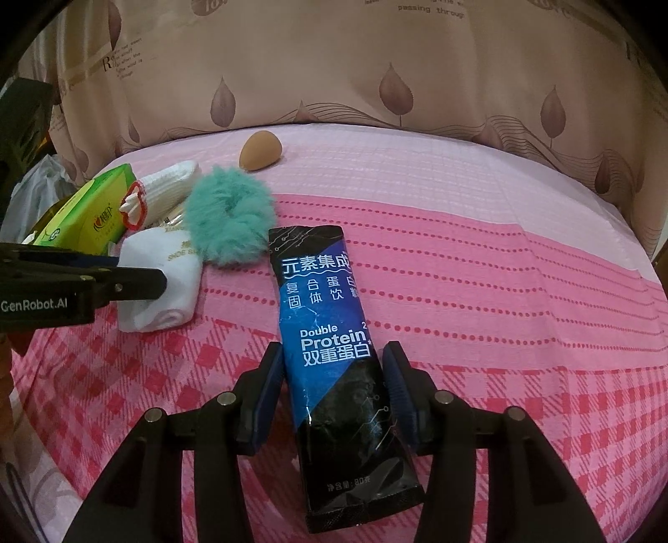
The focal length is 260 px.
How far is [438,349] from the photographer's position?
0.123 meters

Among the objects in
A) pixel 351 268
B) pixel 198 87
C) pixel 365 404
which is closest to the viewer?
pixel 365 404

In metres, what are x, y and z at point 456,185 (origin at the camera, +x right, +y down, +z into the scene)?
(0.125, -0.098, 0.226)

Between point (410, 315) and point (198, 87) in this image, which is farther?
point (198, 87)

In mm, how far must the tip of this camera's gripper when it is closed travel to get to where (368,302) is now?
35

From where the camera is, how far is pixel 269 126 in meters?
0.359

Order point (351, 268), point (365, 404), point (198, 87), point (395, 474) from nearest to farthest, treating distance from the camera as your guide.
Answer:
point (395, 474) < point (365, 404) < point (351, 268) < point (198, 87)

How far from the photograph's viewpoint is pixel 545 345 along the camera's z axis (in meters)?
0.115

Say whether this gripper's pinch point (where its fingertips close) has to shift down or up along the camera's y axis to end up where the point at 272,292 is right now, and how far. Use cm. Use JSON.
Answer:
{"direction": "up", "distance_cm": 3.1}

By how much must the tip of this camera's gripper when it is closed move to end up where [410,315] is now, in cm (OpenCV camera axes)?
(4.2, -1.8, 0.8)

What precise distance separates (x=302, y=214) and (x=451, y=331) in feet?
0.454

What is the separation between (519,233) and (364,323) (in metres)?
0.170

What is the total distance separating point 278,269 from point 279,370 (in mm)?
61

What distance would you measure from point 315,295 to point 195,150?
370 mm

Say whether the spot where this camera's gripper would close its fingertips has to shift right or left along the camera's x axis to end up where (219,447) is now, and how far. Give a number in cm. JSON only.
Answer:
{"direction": "left", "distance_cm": 3.2}

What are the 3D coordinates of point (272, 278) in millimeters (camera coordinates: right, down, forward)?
(-37, -3, 157)

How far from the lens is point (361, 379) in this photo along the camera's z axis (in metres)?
0.102

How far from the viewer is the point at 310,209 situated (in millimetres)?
202

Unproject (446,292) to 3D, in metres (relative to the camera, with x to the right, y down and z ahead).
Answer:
(0.069, 0.006, 0.146)

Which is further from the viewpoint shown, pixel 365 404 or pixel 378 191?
pixel 378 191

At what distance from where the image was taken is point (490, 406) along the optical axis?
10.0 centimetres

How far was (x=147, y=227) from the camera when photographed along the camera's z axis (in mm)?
184

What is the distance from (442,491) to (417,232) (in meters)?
0.168

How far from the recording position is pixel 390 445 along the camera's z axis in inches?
3.29

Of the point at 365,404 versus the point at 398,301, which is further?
the point at 398,301

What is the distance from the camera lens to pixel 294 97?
1.037 feet

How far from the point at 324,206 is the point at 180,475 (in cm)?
20.0
